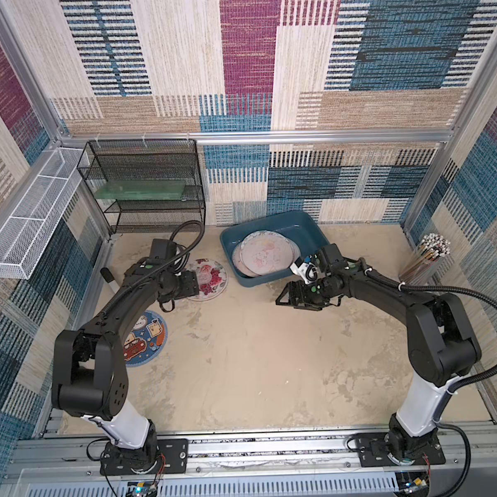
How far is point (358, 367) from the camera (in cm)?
88.6
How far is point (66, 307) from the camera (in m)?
0.993
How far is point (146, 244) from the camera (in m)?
1.186
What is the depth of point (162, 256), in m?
0.721
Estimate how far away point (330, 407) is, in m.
0.824
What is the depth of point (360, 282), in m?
0.664
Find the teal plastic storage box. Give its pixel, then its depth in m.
(311, 239), 1.172 m
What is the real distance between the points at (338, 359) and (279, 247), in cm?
42.2
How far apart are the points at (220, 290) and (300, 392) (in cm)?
40.1
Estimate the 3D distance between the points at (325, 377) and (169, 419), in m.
0.430
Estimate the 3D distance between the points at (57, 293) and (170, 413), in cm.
49.4
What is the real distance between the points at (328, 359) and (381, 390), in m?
0.155
